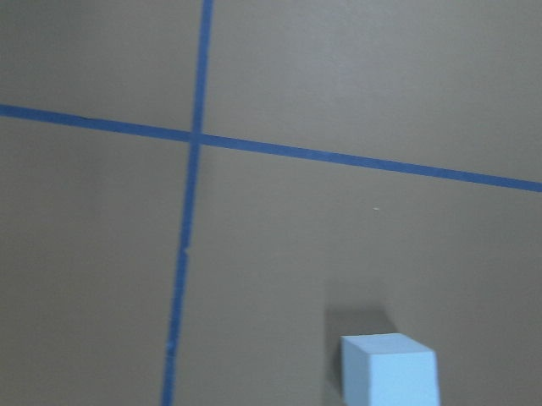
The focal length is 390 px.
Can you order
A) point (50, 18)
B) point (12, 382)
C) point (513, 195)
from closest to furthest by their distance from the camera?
point (12, 382), point (50, 18), point (513, 195)

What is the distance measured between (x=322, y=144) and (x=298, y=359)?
0.206 meters

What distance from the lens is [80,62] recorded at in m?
0.355

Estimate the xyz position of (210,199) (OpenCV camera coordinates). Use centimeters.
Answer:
(-5.6, -0.5, 36.5)

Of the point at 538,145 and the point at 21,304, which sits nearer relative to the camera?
the point at 21,304

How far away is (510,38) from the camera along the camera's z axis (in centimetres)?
43.2

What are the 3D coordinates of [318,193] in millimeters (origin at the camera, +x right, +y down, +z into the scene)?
(46, -11, 383)

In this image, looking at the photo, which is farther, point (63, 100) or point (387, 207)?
point (387, 207)

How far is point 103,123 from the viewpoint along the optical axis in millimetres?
355

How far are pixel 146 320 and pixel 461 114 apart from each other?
37.5 centimetres

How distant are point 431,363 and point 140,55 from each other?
370 mm

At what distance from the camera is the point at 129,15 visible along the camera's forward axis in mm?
366

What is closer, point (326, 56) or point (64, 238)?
point (64, 238)

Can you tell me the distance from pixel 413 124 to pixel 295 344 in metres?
0.250

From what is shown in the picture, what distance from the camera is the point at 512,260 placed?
410 mm

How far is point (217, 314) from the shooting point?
358 mm

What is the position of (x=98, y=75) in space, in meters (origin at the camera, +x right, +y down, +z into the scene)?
(-0.157, -0.118, 0.357)

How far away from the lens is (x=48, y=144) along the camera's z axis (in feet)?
1.134

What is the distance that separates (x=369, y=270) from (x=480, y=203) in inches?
5.55

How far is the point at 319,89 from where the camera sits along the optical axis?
0.391 metres

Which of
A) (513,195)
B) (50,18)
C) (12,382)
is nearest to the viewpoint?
(12,382)

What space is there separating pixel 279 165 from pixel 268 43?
0.121 meters

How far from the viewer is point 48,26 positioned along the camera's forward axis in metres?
0.353
